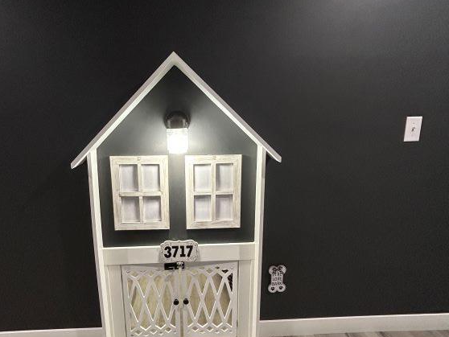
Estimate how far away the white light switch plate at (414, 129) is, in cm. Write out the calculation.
Edges: (415, 116), (410, 142)
Physical size ≈ 14.6 cm
Apparent size = √((415 − 410)² + (142 − 116)²) = 26 px
Focal length ≈ 330 px
Distance from the camera = focal length × physical size / apparent size = 330 × 14.6 / 26 = 185.3 cm
